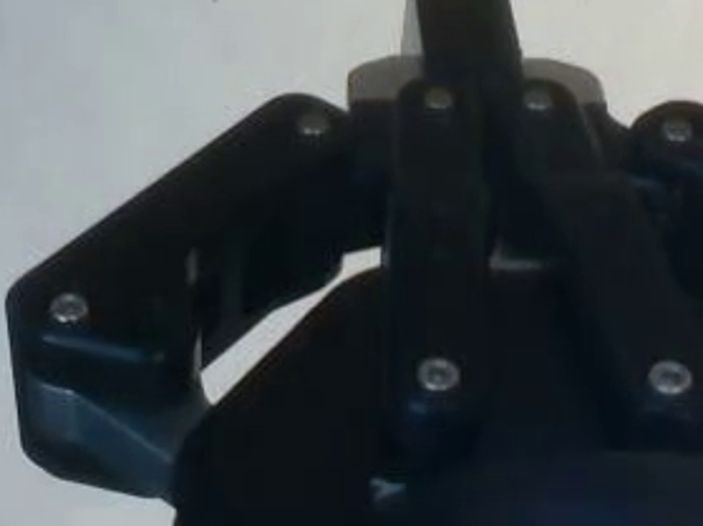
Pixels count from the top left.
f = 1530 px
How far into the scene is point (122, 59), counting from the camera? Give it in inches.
approximately 20.1 inches
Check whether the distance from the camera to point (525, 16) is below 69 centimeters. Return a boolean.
true
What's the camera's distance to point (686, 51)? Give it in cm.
approximately 49.9 centimeters
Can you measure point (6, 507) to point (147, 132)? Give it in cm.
approximately 23.5 centimeters
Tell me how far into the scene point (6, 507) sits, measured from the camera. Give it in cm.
approximately 68.5 centimeters
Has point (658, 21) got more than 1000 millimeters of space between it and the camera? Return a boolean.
false
